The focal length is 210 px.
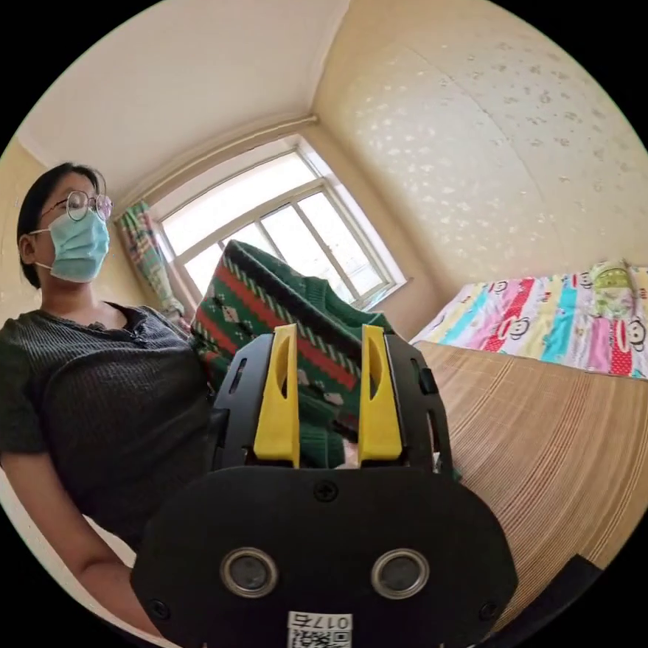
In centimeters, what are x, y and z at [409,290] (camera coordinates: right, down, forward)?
(72.0, -28.3, 165.1)

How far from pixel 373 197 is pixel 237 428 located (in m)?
1.951

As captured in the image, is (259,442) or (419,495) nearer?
(419,495)

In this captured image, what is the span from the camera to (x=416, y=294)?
5.445ft

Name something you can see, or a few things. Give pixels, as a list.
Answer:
- window (281, 222)
- bamboo mat (561, 443)
- green sweater (266, 299)
- colourful sheet (561, 332)

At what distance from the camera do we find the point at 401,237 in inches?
64.29

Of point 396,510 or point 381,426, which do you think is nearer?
point 396,510

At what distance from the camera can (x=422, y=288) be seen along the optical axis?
1671 millimetres

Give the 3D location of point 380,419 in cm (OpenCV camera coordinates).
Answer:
(2.0, 3.4, 6.7)

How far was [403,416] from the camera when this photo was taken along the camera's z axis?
0.067 m

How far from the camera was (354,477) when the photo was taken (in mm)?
45

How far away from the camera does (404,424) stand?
0.214 ft

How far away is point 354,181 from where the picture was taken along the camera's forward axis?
155.4 centimetres

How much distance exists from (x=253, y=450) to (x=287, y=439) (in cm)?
1.2

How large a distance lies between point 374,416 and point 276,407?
0.036 meters

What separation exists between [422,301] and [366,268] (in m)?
0.577

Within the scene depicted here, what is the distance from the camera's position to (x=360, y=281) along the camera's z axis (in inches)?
72.11
